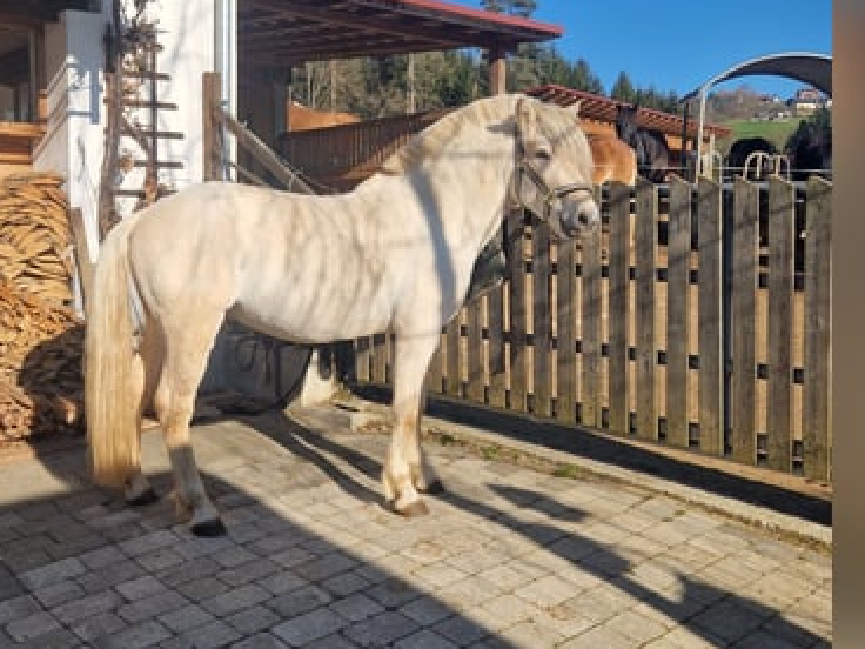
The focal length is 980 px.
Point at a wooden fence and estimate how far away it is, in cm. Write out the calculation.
Location: (659, 323)
Edges: (353, 351), (828, 313)
Apparent size = √((828 - 353)² + (351 - 313)²) = 477 px
True size ≈ 207.9 cm
Distance = focal length · true size / apparent size = 980 · 207.9 / 477 = 427.1 cm
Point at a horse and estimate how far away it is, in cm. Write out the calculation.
Location: (318, 278)
Edges: (88, 400), (581, 142)
Apparent size = √((581 - 88)² + (400 - 142)²) = 556 px
True size ≈ 213.2 cm
Distance = focal length · true size / apparent size = 980 · 213.2 / 556 = 375.8 cm
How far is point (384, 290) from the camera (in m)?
3.796
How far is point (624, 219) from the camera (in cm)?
446.1
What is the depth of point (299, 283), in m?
3.693
